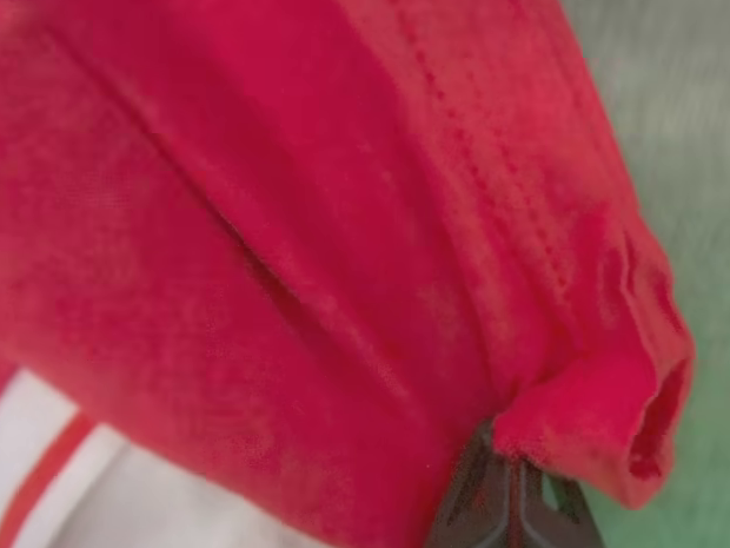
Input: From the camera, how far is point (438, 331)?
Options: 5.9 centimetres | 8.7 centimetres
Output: 8.7 centimetres
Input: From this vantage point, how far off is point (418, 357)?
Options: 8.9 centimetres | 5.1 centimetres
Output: 8.9 centimetres
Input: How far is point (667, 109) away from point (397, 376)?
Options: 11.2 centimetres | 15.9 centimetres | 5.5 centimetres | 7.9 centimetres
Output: 5.5 centimetres
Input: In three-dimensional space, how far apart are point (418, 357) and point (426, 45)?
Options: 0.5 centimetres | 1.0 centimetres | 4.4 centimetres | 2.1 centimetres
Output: 4.4 centimetres
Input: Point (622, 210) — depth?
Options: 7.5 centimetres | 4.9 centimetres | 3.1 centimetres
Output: 7.5 centimetres
